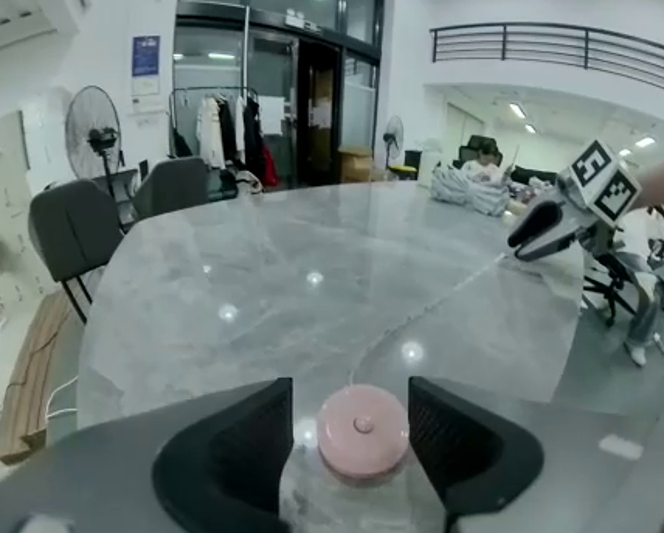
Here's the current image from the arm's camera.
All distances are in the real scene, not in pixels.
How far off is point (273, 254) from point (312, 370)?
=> 186 millimetres
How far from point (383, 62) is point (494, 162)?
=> 3112 millimetres
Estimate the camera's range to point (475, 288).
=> 242 millimetres
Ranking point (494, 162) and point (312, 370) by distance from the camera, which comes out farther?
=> point (494, 162)
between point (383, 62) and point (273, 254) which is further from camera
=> point (383, 62)
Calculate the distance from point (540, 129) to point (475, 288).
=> 6376 millimetres
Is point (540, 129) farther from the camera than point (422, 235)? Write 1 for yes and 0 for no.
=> 1
